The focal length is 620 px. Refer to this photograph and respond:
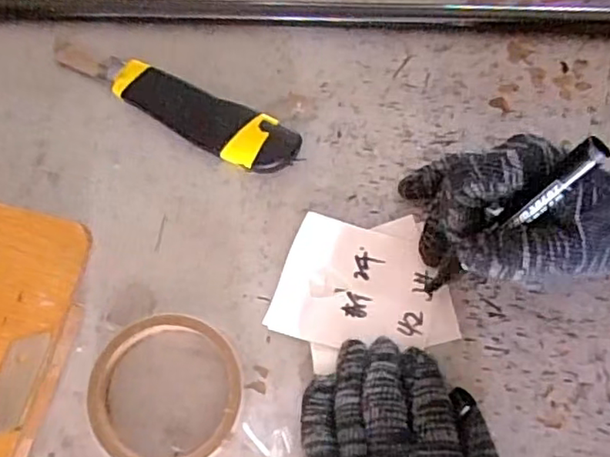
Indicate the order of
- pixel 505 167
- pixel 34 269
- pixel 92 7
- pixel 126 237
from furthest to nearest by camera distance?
pixel 92 7, pixel 126 237, pixel 505 167, pixel 34 269

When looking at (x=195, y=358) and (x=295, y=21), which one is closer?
(x=195, y=358)

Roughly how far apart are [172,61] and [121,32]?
0.048 m

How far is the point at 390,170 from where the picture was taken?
16.30 inches

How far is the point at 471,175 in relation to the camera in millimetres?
323

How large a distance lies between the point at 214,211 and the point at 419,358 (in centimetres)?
16.5

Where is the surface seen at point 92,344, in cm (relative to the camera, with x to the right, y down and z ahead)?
(-13.4, 7.3, 38.7)

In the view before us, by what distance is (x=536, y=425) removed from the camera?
1.175 feet

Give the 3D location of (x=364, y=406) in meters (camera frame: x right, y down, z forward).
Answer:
(0.032, 0.096, 0.330)

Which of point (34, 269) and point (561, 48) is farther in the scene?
point (561, 48)

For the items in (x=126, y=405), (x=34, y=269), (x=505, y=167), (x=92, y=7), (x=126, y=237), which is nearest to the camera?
(x=34, y=269)

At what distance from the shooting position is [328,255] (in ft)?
1.275

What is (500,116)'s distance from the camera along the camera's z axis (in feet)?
1.387

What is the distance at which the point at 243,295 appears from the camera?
0.395 m

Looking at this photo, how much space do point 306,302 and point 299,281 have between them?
0.045 ft

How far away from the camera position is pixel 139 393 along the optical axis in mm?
373

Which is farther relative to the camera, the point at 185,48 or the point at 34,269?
the point at 185,48

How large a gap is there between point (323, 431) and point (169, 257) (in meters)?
0.151

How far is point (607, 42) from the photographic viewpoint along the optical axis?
437 mm

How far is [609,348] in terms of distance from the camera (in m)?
0.369

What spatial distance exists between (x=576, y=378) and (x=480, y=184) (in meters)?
0.139

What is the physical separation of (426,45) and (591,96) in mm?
118

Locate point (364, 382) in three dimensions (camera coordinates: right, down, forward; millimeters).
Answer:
(33, 86, 340)
